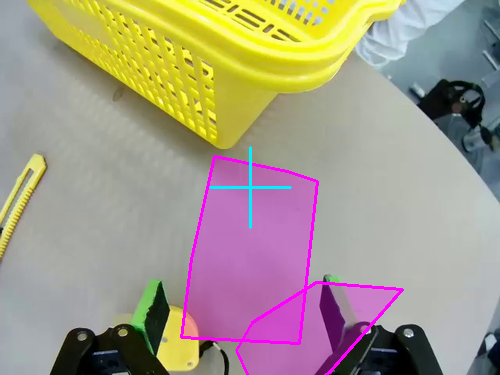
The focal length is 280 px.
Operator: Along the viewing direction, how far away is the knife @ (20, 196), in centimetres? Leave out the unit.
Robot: 26.4
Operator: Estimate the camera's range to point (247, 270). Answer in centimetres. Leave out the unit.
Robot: 24.6
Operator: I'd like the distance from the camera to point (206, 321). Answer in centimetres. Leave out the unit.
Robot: 23.8
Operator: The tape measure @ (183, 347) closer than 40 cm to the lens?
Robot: yes
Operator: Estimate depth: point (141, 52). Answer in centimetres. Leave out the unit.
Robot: 17.0
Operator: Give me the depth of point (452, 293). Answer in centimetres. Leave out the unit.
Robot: 23.5
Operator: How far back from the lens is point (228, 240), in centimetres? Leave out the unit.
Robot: 25.1
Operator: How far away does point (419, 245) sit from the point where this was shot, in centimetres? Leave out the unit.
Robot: 24.6
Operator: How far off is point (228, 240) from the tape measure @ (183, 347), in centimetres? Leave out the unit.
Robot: 10.1
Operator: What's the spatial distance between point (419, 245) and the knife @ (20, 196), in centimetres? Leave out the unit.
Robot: 44.3
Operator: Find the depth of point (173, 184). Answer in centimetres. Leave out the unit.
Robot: 26.2
